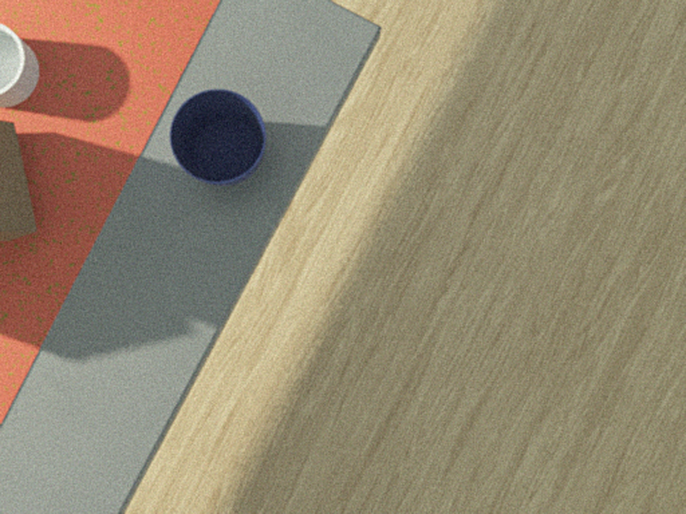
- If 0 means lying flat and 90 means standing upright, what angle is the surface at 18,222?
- 66°
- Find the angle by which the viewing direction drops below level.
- 86°
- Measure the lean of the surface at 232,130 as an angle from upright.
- 90°
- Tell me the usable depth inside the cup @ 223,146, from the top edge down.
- 5.2 cm
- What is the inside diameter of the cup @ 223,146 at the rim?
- 6.5 cm
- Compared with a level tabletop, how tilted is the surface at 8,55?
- 0°
